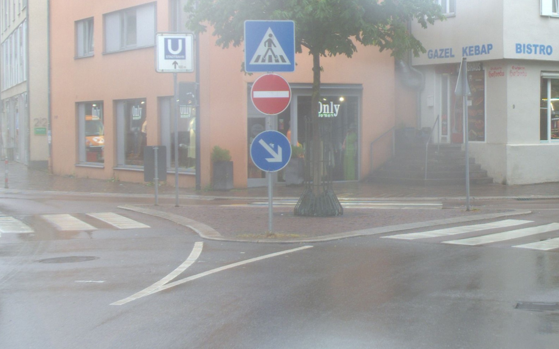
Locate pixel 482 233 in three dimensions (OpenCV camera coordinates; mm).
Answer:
(3193, 925, 19171)

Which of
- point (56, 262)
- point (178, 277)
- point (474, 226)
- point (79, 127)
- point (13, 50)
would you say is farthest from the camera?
point (13, 50)

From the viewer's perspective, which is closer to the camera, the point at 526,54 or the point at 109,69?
the point at 526,54

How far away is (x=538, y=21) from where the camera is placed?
3324cm

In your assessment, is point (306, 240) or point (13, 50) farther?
point (13, 50)

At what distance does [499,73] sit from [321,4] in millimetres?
14618

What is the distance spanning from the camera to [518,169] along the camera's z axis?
109 feet

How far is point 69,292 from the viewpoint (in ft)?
40.5

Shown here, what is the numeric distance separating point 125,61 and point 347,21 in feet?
63.3

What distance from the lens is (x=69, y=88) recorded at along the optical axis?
45.3 meters

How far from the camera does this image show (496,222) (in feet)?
70.1

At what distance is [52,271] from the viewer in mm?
13993

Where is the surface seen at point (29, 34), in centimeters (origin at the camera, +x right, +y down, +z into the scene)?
(-1165, -645, 5644)

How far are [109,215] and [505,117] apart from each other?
14.4 m

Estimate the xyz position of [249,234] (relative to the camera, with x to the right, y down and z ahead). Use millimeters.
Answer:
(-427, 853, 17369)

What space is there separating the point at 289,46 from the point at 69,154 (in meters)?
29.3

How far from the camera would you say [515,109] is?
110ft

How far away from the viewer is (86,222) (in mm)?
21120

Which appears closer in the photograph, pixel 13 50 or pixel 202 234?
pixel 202 234

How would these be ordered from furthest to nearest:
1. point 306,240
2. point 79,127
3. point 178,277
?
point 79,127
point 306,240
point 178,277

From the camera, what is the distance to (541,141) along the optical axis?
33837 mm

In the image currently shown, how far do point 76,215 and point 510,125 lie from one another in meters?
14.7

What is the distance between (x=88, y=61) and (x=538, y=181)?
17381mm
